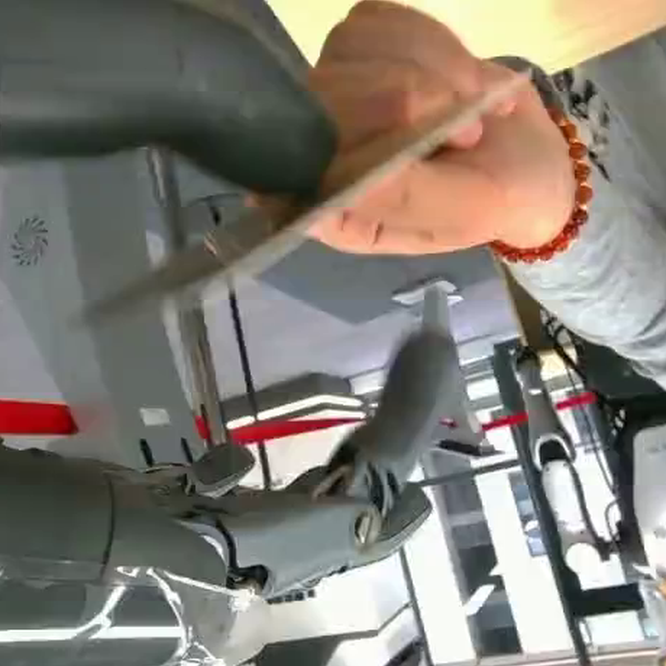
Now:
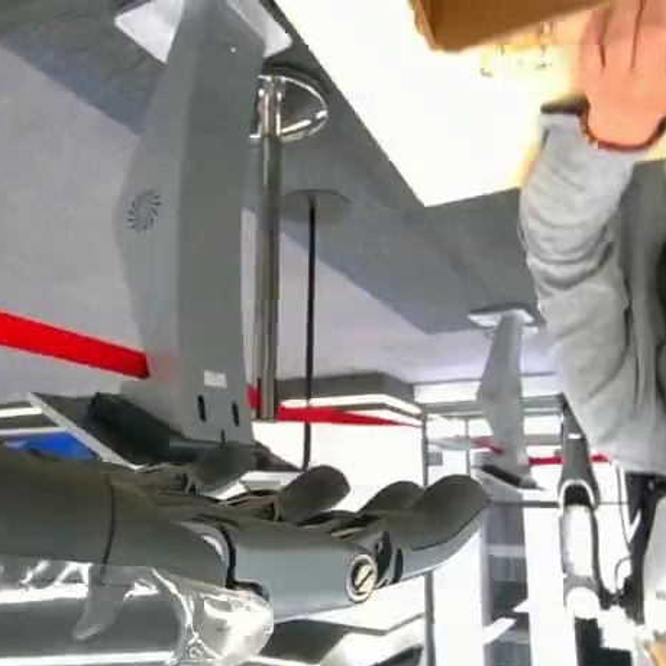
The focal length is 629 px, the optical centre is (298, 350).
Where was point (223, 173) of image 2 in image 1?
[114, 185]
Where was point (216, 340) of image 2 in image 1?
[146, 375]
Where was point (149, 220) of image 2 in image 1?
[39, 251]
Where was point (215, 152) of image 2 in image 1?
[99, 163]
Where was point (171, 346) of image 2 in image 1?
[97, 392]
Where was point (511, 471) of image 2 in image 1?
[468, 441]
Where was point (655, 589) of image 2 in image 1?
[652, 528]
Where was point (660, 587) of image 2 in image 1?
[657, 524]
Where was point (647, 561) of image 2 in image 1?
[637, 500]
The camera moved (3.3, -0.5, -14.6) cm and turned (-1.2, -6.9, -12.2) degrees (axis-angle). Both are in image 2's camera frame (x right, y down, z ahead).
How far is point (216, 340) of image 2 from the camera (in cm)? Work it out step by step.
Same point in image 1: (146, 375)
Lens distortion: small
Corrected for the turn = (146, 375) rotated by (1.2, 6.9, 12.2) degrees = (223, 337)
Shift in x = 223 - 216 = 7 px, too small to triangulate
Depth by eye ≈ 124.5 cm
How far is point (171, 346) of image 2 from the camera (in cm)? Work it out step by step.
Same point in image 1: (97, 392)
Lens distortion: small
Corrected for the turn = (97, 392) rotated by (1.2, 6.9, 12.2) degrees = (175, 344)
Shift in x = 175 - 171 = 4 px, too small to triangulate
Depth by eye ≈ 116.5 cm
